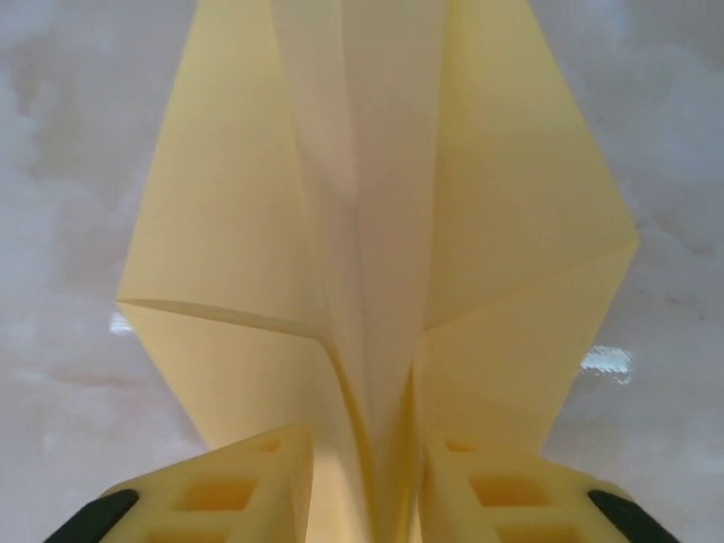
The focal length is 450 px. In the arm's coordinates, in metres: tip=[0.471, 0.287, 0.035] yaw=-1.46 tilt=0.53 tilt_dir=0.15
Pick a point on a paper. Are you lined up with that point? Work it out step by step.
Paper: pixel (380, 192)
Spot straight below the gripper: (366, 424)
Error right in the picture: about 0.004 m
Error up in the picture: about 0.060 m
Picture right, in the arm's axes = (cos(yaw), sin(yaw)) = (cos(-1.46), sin(-1.46)) = (0.111, -0.994)
Picture up, in the arm's axes = (-sin(yaw), cos(yaw)) = (0.994, 0.111)
Move = error right * picture right + error up * picture up = 0.004 * (0.111, -0.994) + 0.060 * (0.994, 0.111) = (0.060, 0.003) m
Target = tip + move = (0.471, 0.287) + (0.060, 0.003) = (0.531, 0.290) m
Distance to move = sqrt(0.060^2 + 0.003^2) = 0.060 m
Lined up (within 0.02 m)? 0.060 >= 0.02, so no
